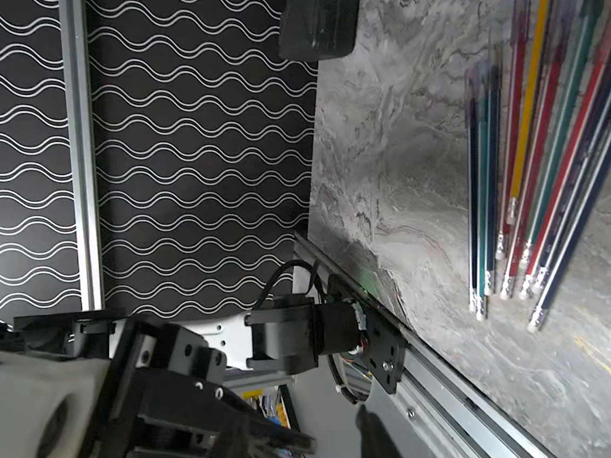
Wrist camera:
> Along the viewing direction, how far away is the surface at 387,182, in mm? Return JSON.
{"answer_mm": 438}
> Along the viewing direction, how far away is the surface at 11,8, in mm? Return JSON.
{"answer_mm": 534}
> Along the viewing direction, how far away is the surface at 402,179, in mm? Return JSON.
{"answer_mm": 408}
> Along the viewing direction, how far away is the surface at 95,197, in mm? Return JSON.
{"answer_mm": 613}
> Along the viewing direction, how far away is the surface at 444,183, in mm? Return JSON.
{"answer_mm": 343}
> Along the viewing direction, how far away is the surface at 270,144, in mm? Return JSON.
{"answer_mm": 708}
